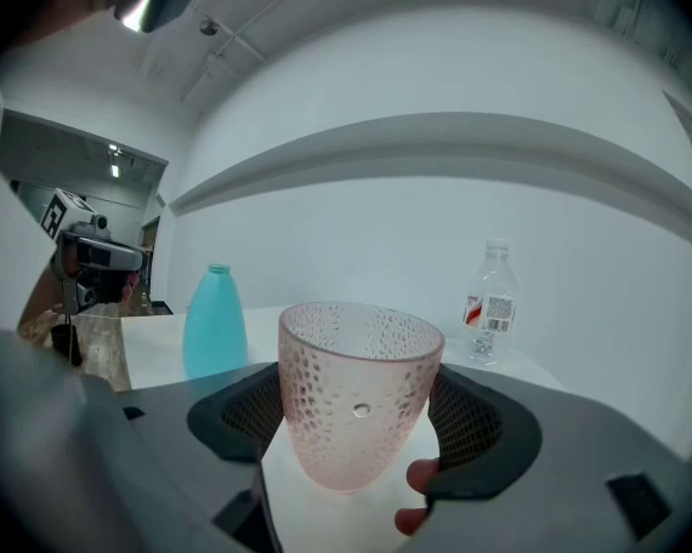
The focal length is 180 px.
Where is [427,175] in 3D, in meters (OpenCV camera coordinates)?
(0.301, -0.380, 0.592)

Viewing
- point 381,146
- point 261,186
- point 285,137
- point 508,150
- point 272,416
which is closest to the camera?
point 272,416

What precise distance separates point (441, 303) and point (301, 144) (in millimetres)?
914

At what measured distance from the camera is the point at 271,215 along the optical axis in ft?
3.25

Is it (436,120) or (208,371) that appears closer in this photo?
(208,371)

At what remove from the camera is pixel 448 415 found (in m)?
0.06

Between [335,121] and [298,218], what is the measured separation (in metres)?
0.47

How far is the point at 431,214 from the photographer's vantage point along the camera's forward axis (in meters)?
0.58

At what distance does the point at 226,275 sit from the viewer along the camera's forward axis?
19.7cm

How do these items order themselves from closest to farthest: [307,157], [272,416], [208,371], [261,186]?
[272,416]
[208,371]
[307,157]
[261,186]

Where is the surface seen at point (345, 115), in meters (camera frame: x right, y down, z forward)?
(-0.012, -0.651, 0.601)

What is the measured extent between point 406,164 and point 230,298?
0.74m

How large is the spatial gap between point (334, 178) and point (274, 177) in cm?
46.3

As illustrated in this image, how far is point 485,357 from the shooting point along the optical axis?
189 millimetres

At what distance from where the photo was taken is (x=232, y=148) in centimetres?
105.8

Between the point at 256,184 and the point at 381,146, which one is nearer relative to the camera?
the point at 381,146

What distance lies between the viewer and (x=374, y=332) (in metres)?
0.10

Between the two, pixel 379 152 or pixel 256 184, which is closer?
pixel 379 152

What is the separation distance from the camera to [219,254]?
1.28 meters

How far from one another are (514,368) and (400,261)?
465mm

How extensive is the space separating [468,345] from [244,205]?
1.41 meters

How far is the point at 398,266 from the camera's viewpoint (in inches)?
24.86

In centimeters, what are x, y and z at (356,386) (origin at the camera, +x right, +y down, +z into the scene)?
(0.3, 3.6, 5.4)
